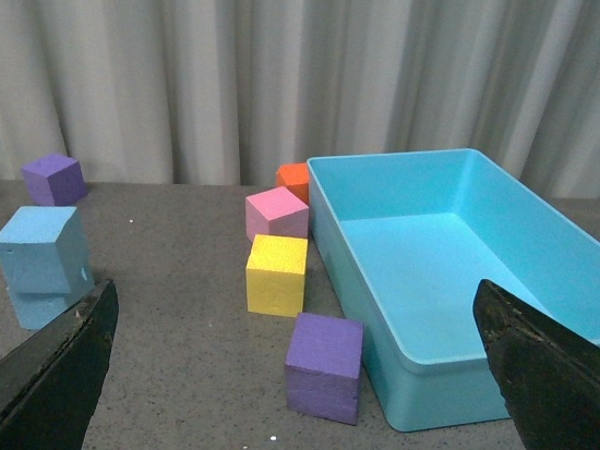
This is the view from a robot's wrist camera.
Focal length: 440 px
What is the forward (approach-axis) distance from the jaw tips to the yellow block at pixel (x=276, y=267)?
(1) 0.446 m (2) 0.260 m
2
